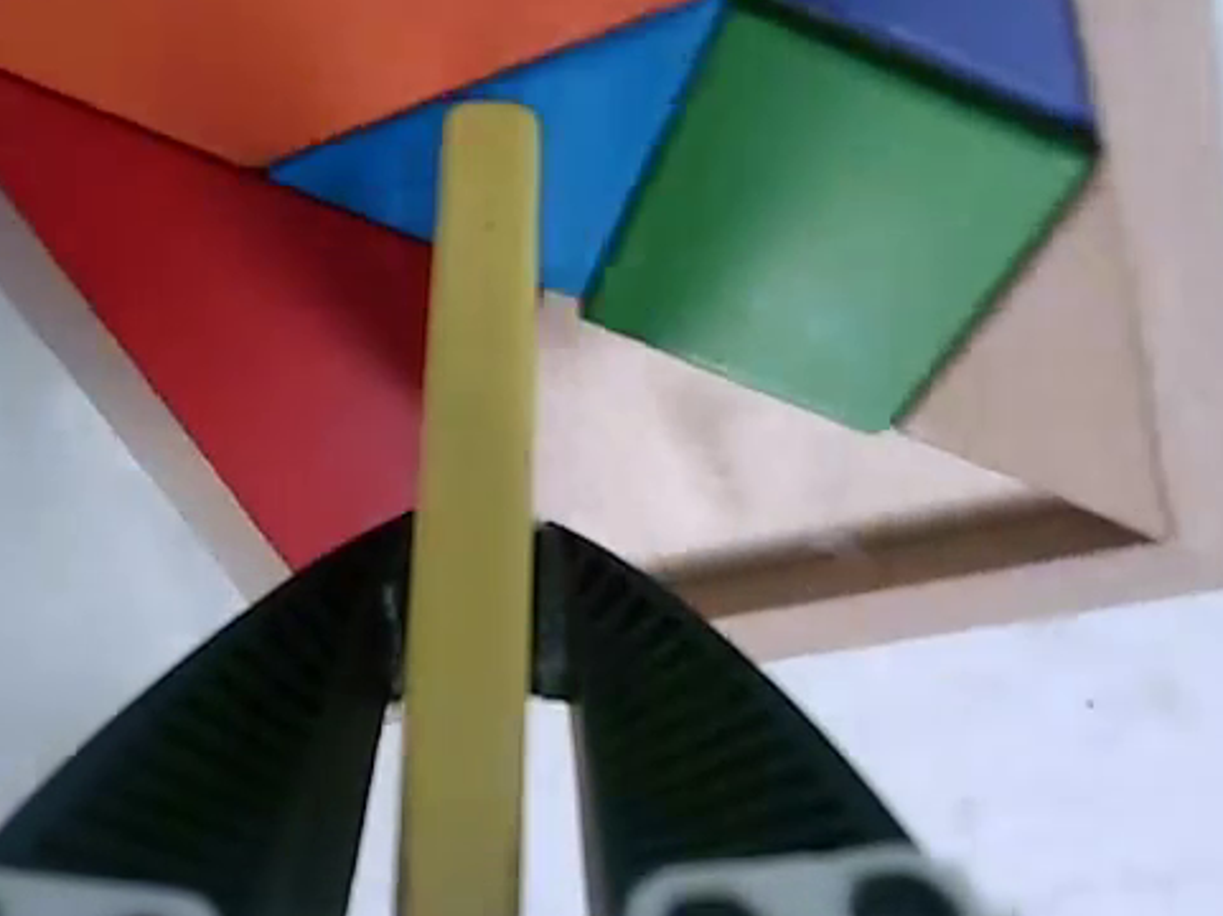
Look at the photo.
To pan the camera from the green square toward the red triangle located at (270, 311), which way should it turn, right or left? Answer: Left
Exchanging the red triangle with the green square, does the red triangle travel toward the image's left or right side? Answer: Right
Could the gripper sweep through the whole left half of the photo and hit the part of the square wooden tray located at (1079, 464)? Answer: No
